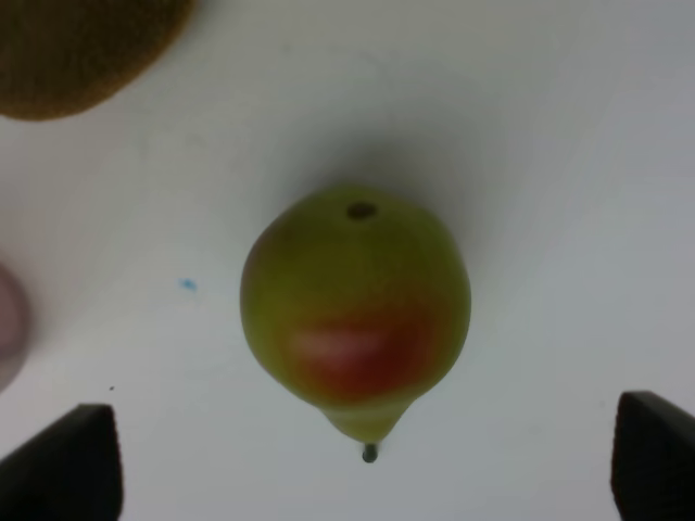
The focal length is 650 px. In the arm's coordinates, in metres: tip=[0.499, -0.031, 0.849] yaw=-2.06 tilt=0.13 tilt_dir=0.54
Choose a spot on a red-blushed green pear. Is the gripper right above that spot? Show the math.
Red-blushed green pear: at (355, 309)
Going straight down, the gripper lands at: (386, 319)
Gap right in the image ≈ -0.007 m
Gap up in the image ≈ 0.003 m
Image right, in the arm's axes = (cos(yaw), sin(yaw)) = (cos(-2.06), sin(-2.06)) = (-0.470, -0.883)
Image up, in the arm's axes = (-sin(yaw), cos(yaw)) = (0.883, -0.470)
Move = gap right × image right + gap up × image up = -0.007 × (-0.470, -0.883) + 0.003 × (0.883, -0.470) = (0.006, 0.005) m
Goal = tip + move = (0.499, -0.031) + (0.006, 0.005) = (0.505, -0.026) m
Distance to move = √(0.006² + 0.005²) = 0.008 m
Lined up (within 0.02 m)? 0.008 < 0.02, so yes
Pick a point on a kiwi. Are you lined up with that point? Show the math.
Kiwi: at (76, 49)
Going straight down, the gripper lands at: (386, 319)
Gap right in the image ≈ -0.083 m
Gap up in the image ≈ 0.066 m
Image right, in the arm's axes = (cos(yaw), sin(yaw)) = (cos(-2.06), sin(-2.06)) = (-0.470, -0.883)
Image up, in the arm's axes = (-sin(yaw), cos(yaw)) = (0.883, -0.470)
Move = gap right × image right + gap up × image up = -0.083 × (-0.470, -0.883) + 0.066 × (0.883, -0.470) = (0.097, 0.042) m
Goal = tip + move = (0.499, -0.031) + (0.097, 0.042) = (0.596, 0.011) m
Distance to move = √(0.097² + 0.042²) = 0.106 m
Lined up (within 0.02 m)? 0.106 ≥ 0.02, so no
